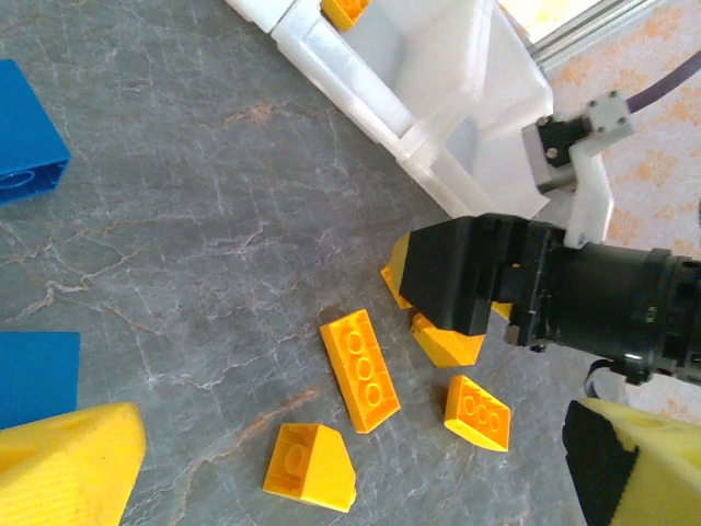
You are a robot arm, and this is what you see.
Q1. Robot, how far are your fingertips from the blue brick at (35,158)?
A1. 13.9 cm

